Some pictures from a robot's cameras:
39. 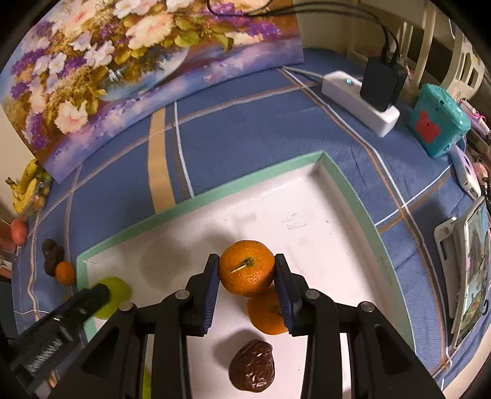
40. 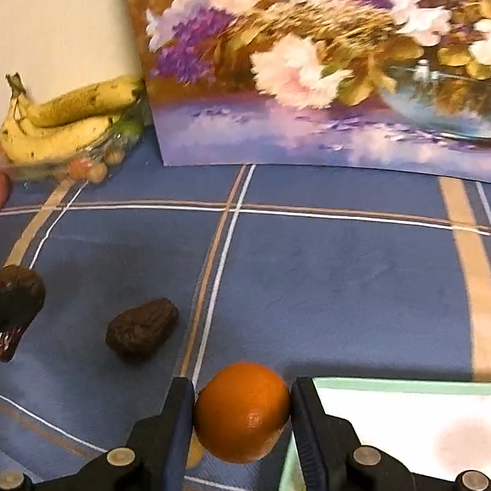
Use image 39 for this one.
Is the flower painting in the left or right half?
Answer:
left
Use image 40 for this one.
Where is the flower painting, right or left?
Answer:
right
